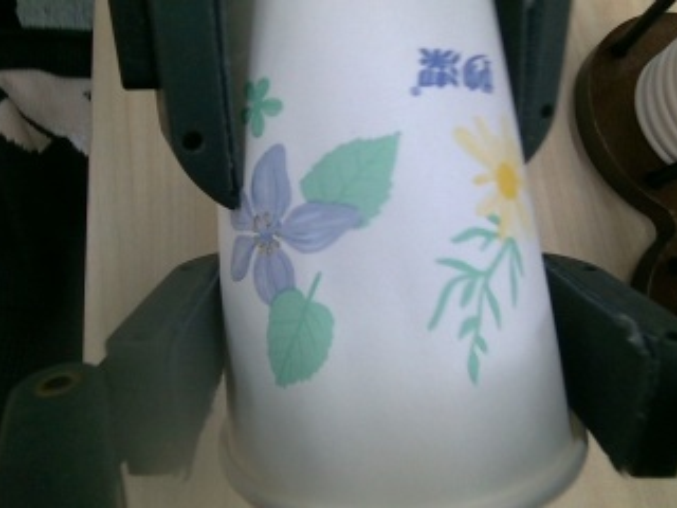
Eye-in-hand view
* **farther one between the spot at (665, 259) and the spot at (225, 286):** The spot at (665, 259).
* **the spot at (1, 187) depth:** 23.1 cm.
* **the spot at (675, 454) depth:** 6.2 cm.
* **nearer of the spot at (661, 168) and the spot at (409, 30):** The spot at (409, 30).
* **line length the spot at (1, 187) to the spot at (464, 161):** 25.4 cm.
